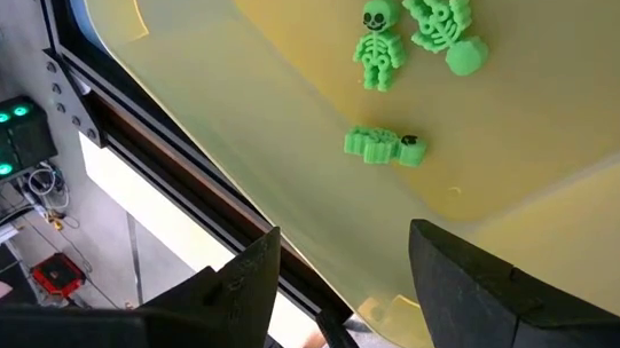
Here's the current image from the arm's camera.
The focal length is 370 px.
**point (13, 255) further from lens than point (218, 287)
Reply YES or NO.**
YES.

**Of the two, point (251, 33) and point (429, 237), which is closest to the camera?**
Point (429, 237).

**Can you tell how far point (9, 49) is from the camera?**
~96.3 inches.

